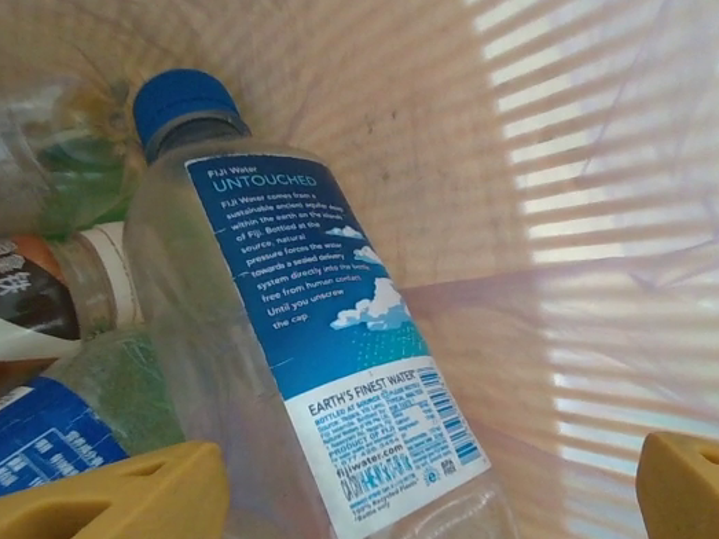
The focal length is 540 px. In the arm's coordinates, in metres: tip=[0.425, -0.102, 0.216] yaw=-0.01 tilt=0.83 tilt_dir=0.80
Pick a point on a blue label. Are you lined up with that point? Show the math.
Blue label: at (386, 439)
Going straight down, the gripper lands at: (393, 447)
Error right in the image ≈ 0.000 m
Error up in the image ≈ 0.001 m
Image right, in the arm's axes = (cos(yaw), sin(yaw)) = (cos(-0.01), sin(-0.01)) = (1.000, -0.010)
Image up, in the arm's axes = (-sin(yaw), cos(yaw)) = (0.010, 1.000)
Move = error right * image right + error up * image up = 0.000 * (1.000, -0.010) + 0.001 * (0.010, 1.000) = (0.000, 0.001) m
New position = tip + move = (0.425, -0.102) + (0.000, 0.001) = (0.425, -0.101) m
Distance to move = sqrt(0.000^2 + 0.001^2) = 0.001 m
Lined up (within 0.02 m)? 0.001 < 0.02, so yes
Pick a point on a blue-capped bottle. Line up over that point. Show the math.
Blue-capped bottle: at (297, 363)
Going straight down, the gripper lands at: (393, 447)
Error right in the image ≈ -0.014 m
Error up in the image ≈ 0.016 m
Image right, in the arm's axes = (cos(yaw), sin(yaw)) = (cos(-0.01), sin(-0.01)) = (1.000, -0.010)
Image up, in the arm's axes = (-sin(yaw), cos(yaw)) = (0.010, 1.000)
Move = error right * image right + error up * image up = -0.014 * (1.000, -0.010) + 0.016 * (0.010, 1.000) = (-0.014, 0.016) m
New position = tip + move = (0.425, -0.102) + (-0.014, 0.016) = (0.411, -0.086) m
Distance to move = sqrt((-0.014)^2 + 0.016^2) = 0.021 m
Already lined up (within 0.02 m)? 0.021 >= 0.02, so no
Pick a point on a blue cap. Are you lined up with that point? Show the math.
Blue cap: at (175, 94)
Going straight down, the gripper lands at: (393, 447)
Error right in the image ≈ -0.027 m
Error up in the image ≈ 0.090 m
Image right, in the arm's axes = (cos(yaw), sin(yaw)) = (cos(-0.01), sin(-0.01)) = (1.000, -0.010)
Image up, in the arm's axes = (-sin(yaw), cos(yaw)) = (0.010, 1.000)
Move = error right * image right + error up * image up = -0.027 * (1.000, -0.010) + 0.090 * (0.010, 1.000) = (-0.026, 0.090) m
New position = tip + move = (0.425, -0.102) + (-0.026, 0.090) = (0.399, -0.012) m
Distance to move = sqrt((-0.026)^2 + 0.090^2) = 0.094 m
Lined up (within 0.02 m)? 0.094 >= 0.02, so no
